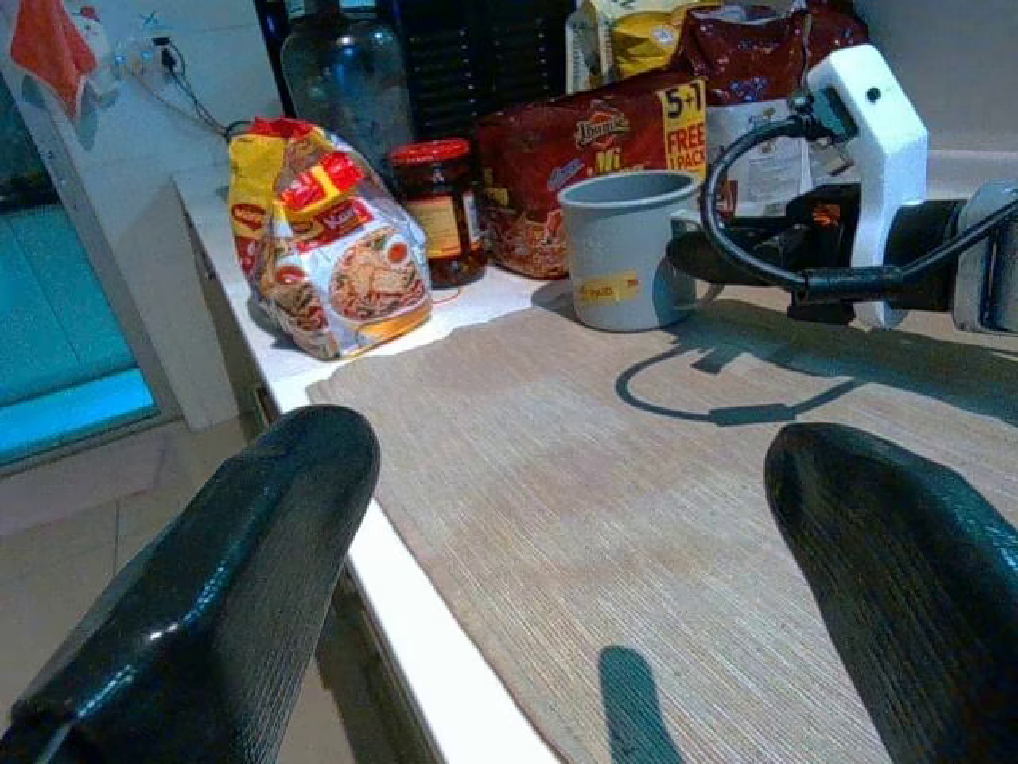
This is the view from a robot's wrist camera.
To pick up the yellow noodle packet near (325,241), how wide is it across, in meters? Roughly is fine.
0.11 meters
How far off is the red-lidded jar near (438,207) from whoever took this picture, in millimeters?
489 millimeters
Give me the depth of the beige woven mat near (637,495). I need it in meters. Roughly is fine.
0.26 meters
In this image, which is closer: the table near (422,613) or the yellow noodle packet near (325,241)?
the table
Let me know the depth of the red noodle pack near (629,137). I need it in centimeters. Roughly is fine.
48 centimeters
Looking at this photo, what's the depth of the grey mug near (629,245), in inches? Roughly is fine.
14 inches
